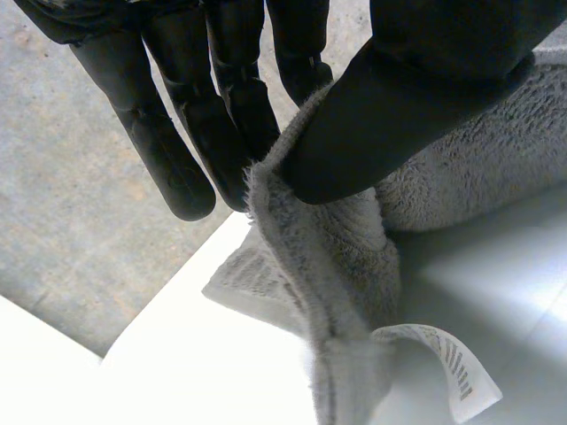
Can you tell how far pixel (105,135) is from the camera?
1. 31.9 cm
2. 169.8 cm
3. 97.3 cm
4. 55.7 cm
4
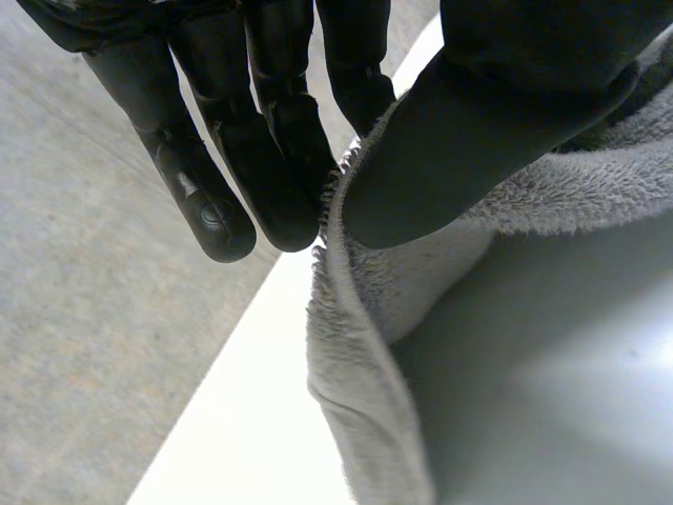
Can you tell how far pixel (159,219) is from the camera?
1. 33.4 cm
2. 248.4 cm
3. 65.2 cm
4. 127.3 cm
3
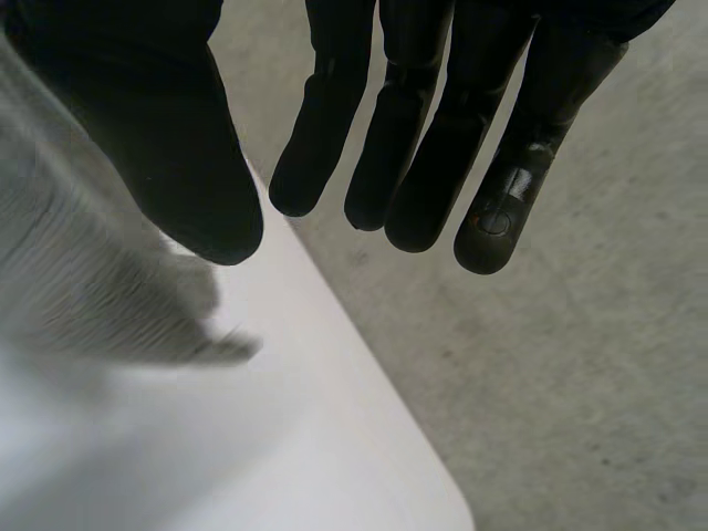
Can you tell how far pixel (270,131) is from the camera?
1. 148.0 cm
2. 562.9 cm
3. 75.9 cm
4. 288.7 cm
3
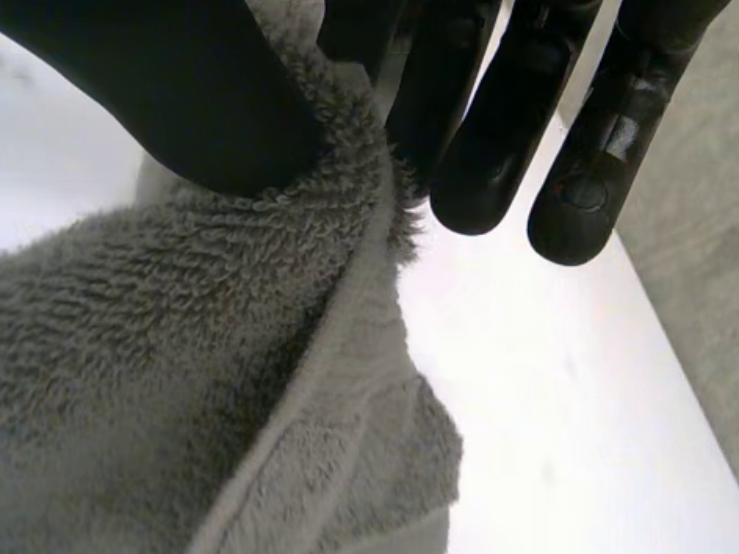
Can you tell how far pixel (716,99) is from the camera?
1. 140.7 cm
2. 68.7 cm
2
